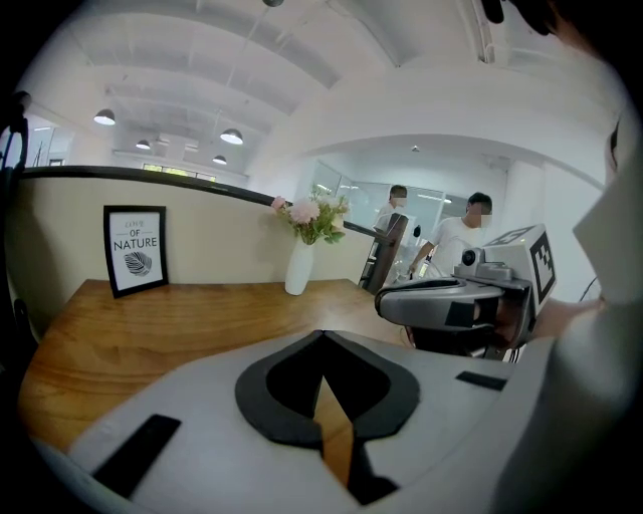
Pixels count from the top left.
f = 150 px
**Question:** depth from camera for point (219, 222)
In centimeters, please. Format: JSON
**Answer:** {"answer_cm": 37.1}

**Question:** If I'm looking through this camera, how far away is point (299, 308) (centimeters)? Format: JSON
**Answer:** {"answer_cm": 42.3}

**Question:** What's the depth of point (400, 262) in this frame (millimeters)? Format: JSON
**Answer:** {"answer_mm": 3121}

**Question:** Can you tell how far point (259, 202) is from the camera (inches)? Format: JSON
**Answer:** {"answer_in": 17.2}

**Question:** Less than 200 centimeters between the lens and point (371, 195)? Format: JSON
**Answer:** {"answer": false}

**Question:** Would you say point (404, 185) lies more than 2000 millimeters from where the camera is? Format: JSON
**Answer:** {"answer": true}

